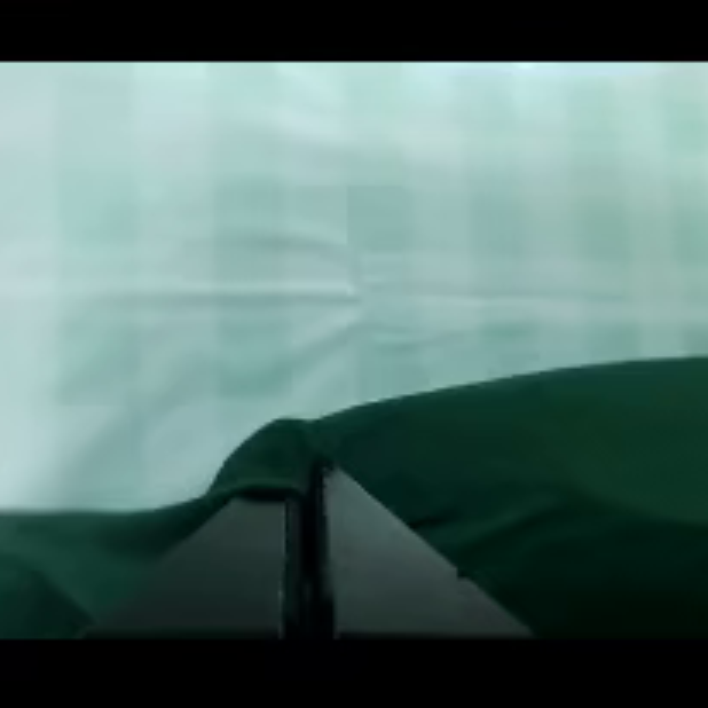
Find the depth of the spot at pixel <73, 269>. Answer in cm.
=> About 39.7 centimetres from the camera.
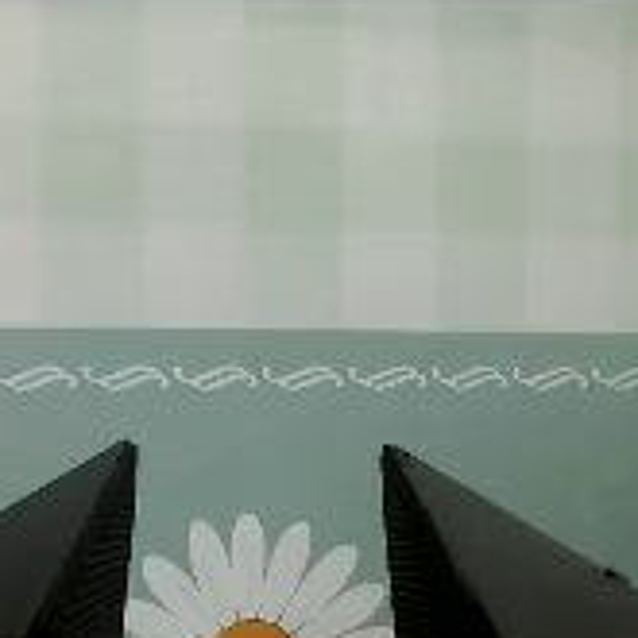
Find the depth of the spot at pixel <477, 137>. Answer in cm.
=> About 38.1 centimetres from the camera.
